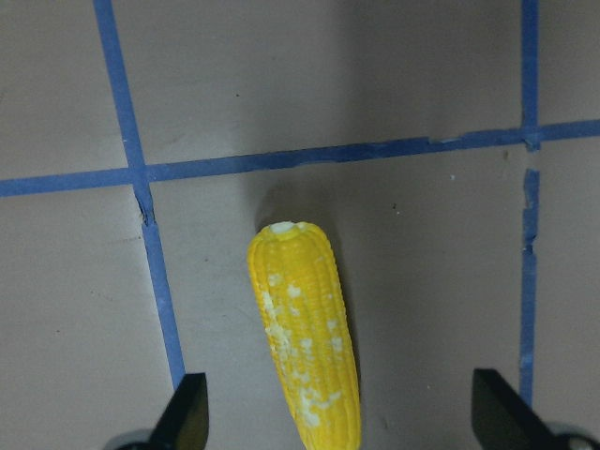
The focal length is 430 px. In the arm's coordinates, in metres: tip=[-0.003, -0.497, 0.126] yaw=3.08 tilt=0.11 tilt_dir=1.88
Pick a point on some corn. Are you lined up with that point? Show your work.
Corn: pixel (306, 337)
Going straight down, the gripper lands at: (320, 304)
Gap right in the picture ≈ -0.009 m
Gap up in the picture ≈ -0.019 m
Picture right, in the arm's axes = (cos(yaw), sin(yaw)) = (cos(3.08), sin(3.08)) = (-0.998, 0.062)
Picture up, in the arm's axes = (-sin(yaw), cos(yaw)) = (-0.062, -0.998)
Move = gap right * picture right + gap up * picture up = -0.009 * (-0.998, 0.062) + (-0.019) * (-0.062, -0.998) = (0.010, 0.018) m
Goal = tip + move = (-0.003, -0.497) + (0.010, 0.018) = (0.007, -0.479) m
Distance to move = sqrt(0.010^2 + 0.018^2) = 0.021 m
Lined up (within 0.02 m)? 0.021 >= 0.02, so no
